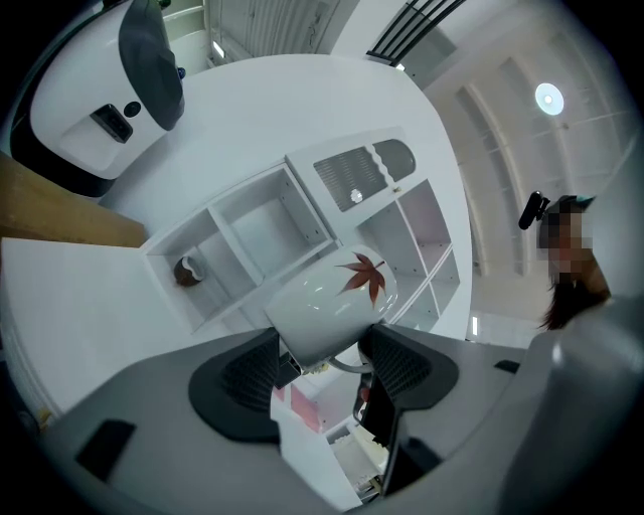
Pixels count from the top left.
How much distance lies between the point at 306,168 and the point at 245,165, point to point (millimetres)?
382
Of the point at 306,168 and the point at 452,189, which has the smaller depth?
point at 306,168
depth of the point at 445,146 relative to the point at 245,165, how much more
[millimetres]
646
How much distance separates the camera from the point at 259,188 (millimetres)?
446
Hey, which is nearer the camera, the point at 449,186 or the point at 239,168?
point at 239,168
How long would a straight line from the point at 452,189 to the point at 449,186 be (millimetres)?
65
